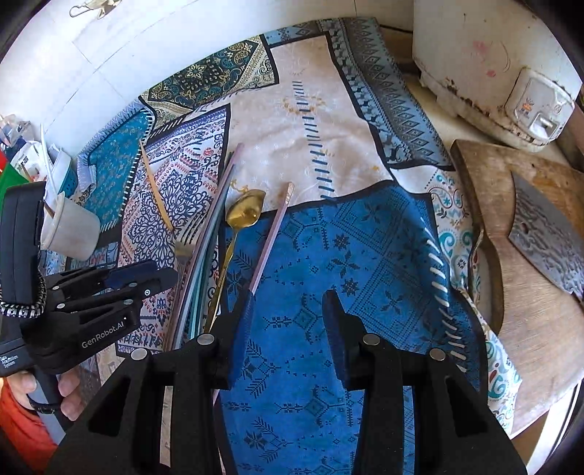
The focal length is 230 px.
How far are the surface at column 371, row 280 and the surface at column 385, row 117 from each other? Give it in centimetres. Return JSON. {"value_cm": 18.5}
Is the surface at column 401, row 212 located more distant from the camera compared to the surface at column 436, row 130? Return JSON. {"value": false}
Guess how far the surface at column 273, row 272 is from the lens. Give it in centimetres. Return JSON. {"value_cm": 18.6}
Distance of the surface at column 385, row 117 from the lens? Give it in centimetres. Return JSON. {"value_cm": 21.1}
